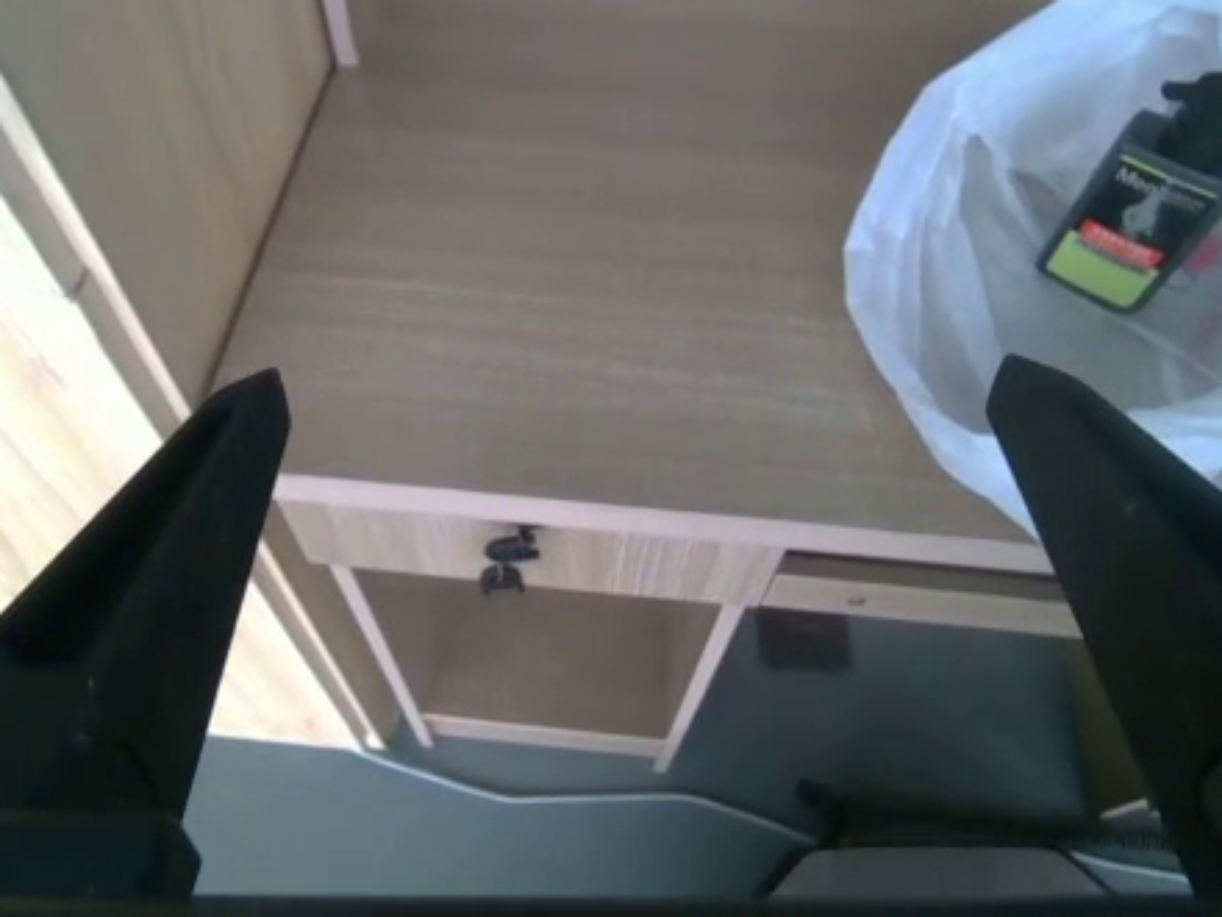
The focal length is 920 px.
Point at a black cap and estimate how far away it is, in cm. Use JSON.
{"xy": [1220, 98], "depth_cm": 41.6}
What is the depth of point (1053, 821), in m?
1.005
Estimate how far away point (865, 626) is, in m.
1.128
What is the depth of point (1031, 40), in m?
0.482
